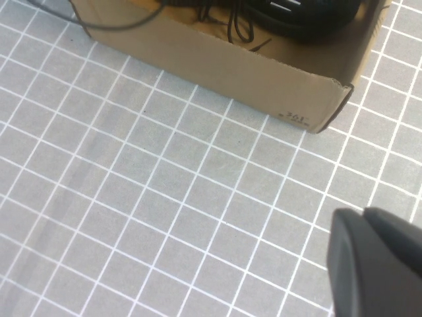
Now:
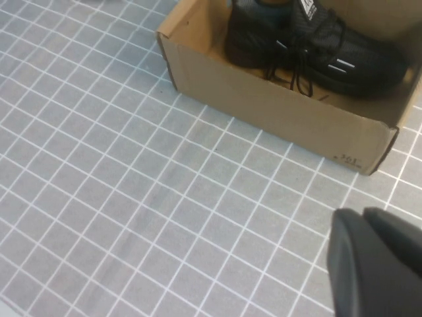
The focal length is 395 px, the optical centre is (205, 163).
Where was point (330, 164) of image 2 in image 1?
[275, 123]
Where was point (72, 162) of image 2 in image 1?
out of view
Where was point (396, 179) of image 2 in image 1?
[347, 135]
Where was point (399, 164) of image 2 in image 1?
[349, 118]
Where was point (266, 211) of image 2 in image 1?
[206, 182]
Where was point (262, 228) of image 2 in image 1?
[203, 202]
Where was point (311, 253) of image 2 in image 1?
[257, 225]
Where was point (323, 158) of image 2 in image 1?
[267, 116]
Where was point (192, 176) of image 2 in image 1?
[118, 146]
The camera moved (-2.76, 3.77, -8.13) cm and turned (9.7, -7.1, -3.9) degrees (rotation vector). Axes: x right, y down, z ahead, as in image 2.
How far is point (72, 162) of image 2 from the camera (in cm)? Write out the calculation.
Match in image 1: out of view, so can't triangulate
Depth by eye ≈ 60.2 cm
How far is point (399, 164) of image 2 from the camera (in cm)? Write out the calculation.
Match in image 1: (349, 118)
Lens distortion: small
Without the rotation = (349, 118) rotated by (-9.7, 7.1, 3.9) degrees = (408, 197)
Shift in y = 197 − 164 = 33 px
Pixels from centre = 197 − 163 = 34 px
Depth = (focal length × move down − pixels from centre × move ahead) / shift = (395 × 3.77 − 34 × (-8.13)) / 33 = (1489.15 − (-276.42)) / 33 = 1765.57 / 33 = 53.5 cm
